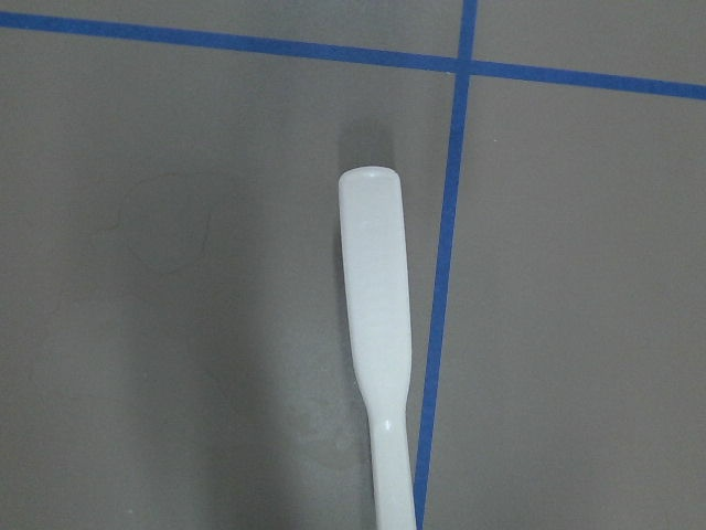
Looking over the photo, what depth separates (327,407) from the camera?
0.37m

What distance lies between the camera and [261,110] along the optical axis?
0.35 metres

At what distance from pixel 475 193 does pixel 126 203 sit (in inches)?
9.56

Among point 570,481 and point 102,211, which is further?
point 570,481

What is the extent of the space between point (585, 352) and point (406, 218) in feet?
0.55

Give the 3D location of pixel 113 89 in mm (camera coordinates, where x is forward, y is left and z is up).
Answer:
(341, 162, 116)

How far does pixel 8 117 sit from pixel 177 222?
0.13 meters

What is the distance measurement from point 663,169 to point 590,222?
0.07m

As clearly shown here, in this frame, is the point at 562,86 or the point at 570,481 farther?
the point at 570,481

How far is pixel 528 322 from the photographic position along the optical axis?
0.37 m

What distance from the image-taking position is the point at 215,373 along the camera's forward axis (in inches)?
14.23

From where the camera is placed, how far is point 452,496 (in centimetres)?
38.0

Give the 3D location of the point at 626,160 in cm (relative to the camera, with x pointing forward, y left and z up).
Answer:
(36.8, -19.6, 7.4)

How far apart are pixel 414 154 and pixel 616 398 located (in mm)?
237

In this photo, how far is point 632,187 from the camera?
370 mm

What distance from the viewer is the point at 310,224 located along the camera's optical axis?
35.7cm

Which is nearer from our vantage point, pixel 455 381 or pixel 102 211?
pixel 102 211

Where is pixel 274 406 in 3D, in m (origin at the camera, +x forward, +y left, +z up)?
(0.366, 0.058, -0.103)

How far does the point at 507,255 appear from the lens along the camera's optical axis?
36.8 cm

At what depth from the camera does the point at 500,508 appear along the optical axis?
1.257 feet

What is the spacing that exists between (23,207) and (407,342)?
272 millimetres
